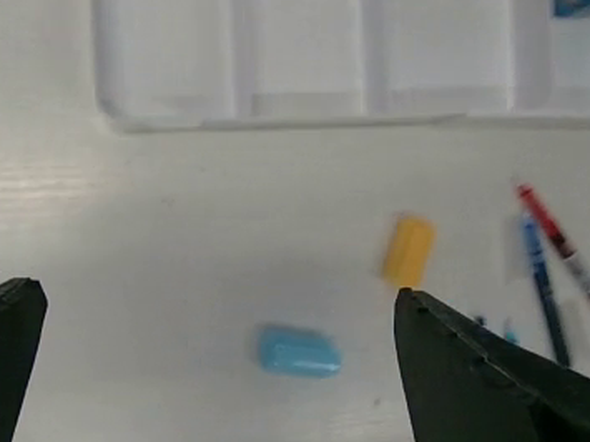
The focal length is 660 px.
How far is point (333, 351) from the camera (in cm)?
38.0
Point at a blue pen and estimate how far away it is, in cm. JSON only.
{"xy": [531, 235], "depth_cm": 41.7}
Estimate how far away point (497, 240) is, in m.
0.416
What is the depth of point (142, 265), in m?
0.369
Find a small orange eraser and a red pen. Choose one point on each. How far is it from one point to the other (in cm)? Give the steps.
Small orange eraser: pixel (413, 240), depth ≈ 38.8 cm
Red pen: pixel (527, 193), depth ≈ 41.5 cm
Offset in the image plane ≈ 8.6 cm
Depth offset = 41.5 - 38.8 = 2.7 cm
Distance = √(offset in the image plane² + depth offset²) = √(8.6² + 2.7²) = 9.0 cm
